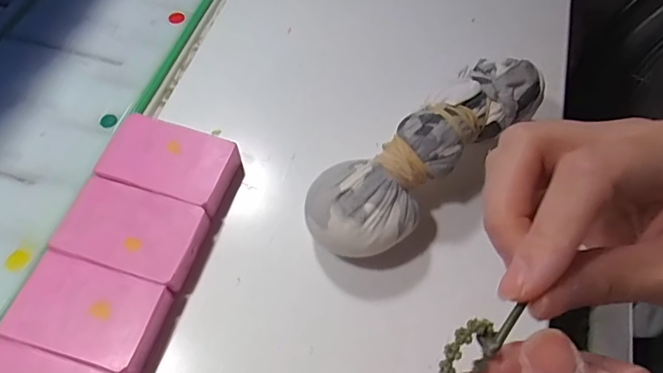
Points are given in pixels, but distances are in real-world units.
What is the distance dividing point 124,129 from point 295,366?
0.167 metres

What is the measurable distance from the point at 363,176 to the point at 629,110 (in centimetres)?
80.8

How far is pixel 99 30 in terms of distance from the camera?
0.323m

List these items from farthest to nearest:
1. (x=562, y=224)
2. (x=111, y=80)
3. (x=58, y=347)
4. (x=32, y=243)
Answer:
(x=111, y=80)
(x=32, y=243)
(x=58, y=347)
(x=562, y=224)

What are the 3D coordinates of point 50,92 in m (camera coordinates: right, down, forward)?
(-0.181, -0.061, 0.300)

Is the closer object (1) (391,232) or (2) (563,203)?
(2) (563,203)

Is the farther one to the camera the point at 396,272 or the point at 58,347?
the point at 396,272

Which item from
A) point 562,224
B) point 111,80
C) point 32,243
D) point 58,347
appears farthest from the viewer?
point 111,80

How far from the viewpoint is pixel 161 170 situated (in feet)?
0.859

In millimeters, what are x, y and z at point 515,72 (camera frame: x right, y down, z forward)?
(102, -63, 257)

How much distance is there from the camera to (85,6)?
33.2 cm

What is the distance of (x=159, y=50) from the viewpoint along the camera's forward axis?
1.043 ft

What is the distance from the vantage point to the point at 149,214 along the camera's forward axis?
0.249 metres

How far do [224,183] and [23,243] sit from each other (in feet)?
0.361

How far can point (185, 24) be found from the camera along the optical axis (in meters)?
0.334

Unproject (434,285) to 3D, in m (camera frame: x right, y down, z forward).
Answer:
(0.054, 0.052, 0.246)

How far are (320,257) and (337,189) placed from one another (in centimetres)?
4.2

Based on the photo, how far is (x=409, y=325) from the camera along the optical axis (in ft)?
0.788

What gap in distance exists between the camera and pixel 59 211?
258 mm

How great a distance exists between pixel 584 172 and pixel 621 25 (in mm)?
856

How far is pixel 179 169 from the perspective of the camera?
0.263 m

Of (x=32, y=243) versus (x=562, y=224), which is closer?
(x=562, y=224)

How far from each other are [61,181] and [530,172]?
249mm
